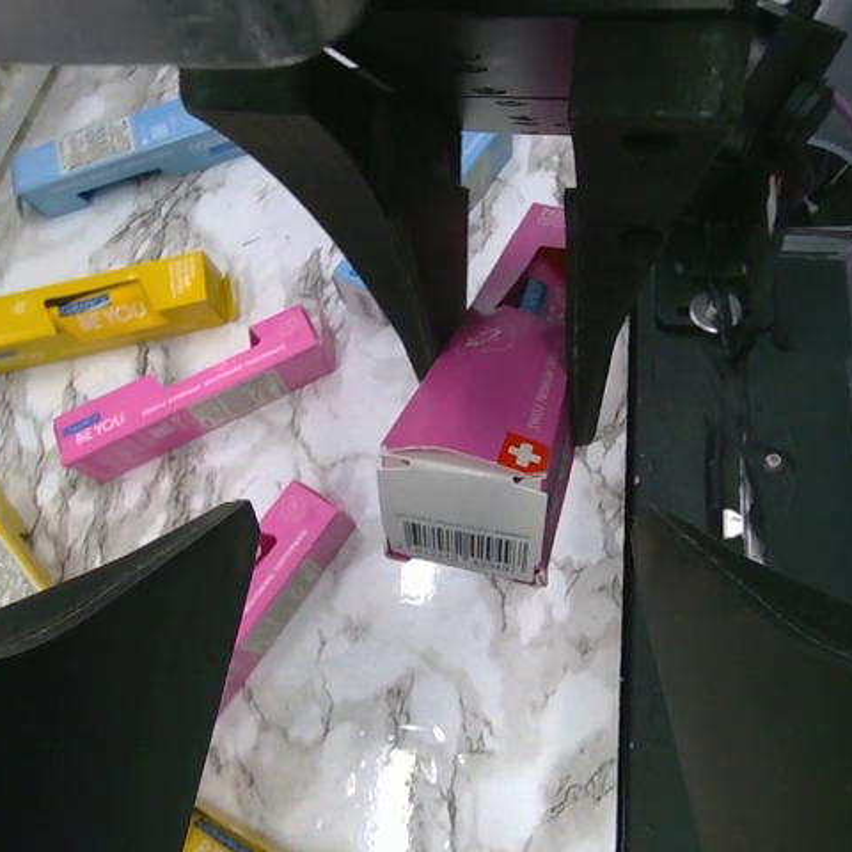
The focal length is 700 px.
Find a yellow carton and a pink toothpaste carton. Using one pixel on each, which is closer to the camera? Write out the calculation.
Yellow carton: pixel (171, 297), depth ≈ 42.6 cm
Pink toothpaste carton: pixel (306, 531), depth ≈ 35.8 cm
Compare the depths: 35.8 < 42.6
Closer: pink toothpaste carton
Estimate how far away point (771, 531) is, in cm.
37.2
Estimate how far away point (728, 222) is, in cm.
43.0
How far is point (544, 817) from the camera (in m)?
0.333
